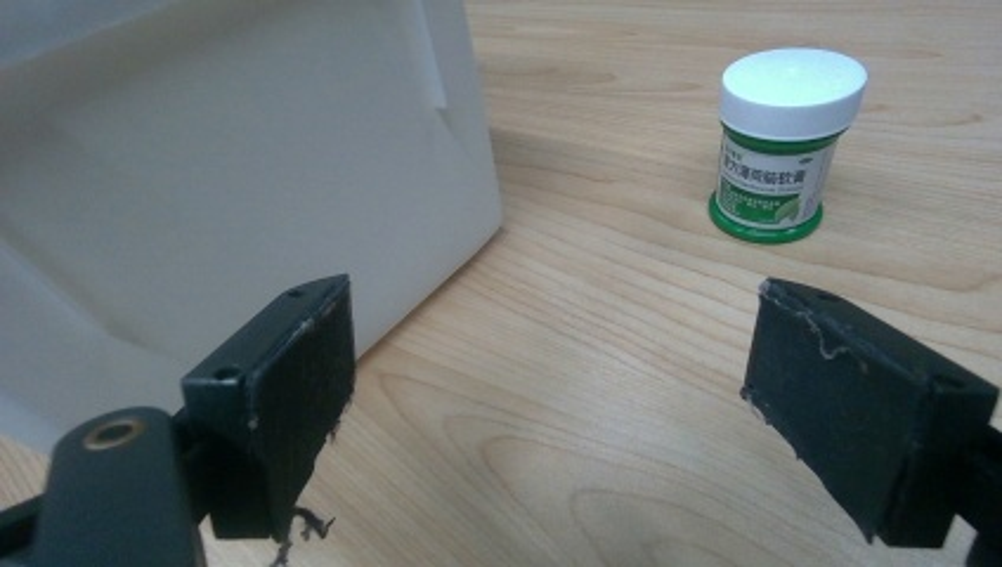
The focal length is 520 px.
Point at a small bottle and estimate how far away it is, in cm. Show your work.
Location: (790, 90)
Edge pixels: (762, 243), (801, 48)
Span in the image = sqrt((801 - 762)^2 + (243 - 48)^2) = 199 px
Physical span ≈ 6.5 cm
Depth = focal length * physical span / span in the image = 520 * 6.5 / 199 = 17.0 cm
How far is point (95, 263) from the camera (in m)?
0.10
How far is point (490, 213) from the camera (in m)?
0.21
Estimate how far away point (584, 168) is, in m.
0.24
